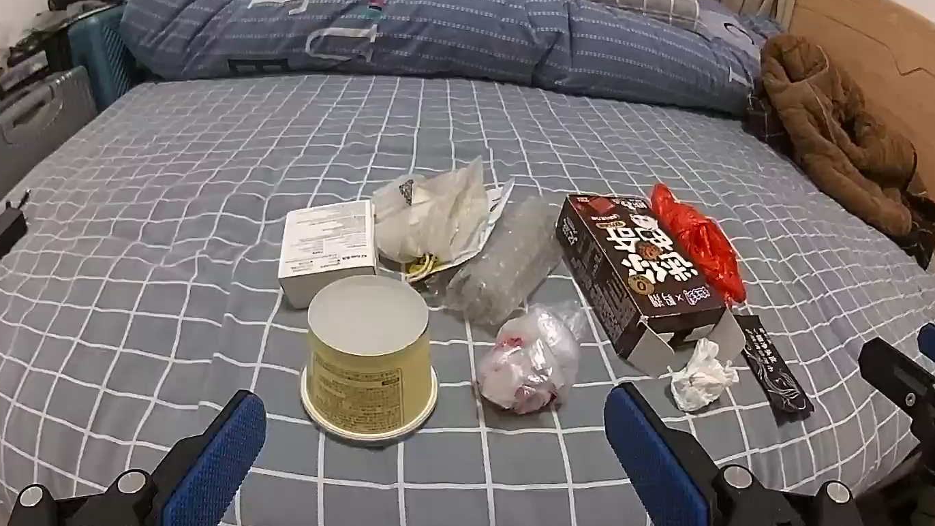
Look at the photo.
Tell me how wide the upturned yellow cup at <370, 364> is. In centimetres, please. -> 6.7 cm
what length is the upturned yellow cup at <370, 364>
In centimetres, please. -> 9.7 cm
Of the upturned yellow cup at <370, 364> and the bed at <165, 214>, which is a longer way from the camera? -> the bed
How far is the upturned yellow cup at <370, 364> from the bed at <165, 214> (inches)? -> 13.7 in
